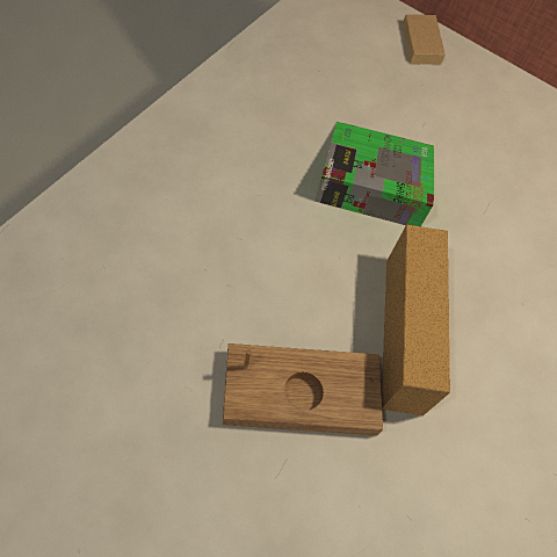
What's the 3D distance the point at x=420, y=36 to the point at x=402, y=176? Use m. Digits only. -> 0.243
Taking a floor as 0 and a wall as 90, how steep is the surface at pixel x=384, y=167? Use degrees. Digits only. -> 21
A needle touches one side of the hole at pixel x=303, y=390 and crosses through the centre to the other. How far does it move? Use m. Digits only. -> 0.036
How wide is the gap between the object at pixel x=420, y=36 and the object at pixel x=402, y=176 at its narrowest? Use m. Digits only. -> 0.123
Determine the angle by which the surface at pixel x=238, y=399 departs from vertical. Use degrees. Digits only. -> 90
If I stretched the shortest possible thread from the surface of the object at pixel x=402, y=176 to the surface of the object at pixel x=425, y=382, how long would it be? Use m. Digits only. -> 0.047
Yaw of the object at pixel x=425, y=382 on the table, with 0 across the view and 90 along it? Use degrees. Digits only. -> 84
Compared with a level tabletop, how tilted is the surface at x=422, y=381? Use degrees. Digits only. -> 1
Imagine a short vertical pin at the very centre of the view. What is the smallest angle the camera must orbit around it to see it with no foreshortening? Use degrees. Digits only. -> 62
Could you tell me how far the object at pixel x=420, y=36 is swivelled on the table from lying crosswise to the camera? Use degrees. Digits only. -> 87
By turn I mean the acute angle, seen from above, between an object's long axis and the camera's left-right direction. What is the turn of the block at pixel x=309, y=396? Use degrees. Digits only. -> 2
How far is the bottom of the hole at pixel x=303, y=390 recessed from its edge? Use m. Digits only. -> 0.014
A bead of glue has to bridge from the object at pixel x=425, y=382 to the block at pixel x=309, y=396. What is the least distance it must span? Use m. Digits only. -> 0.005
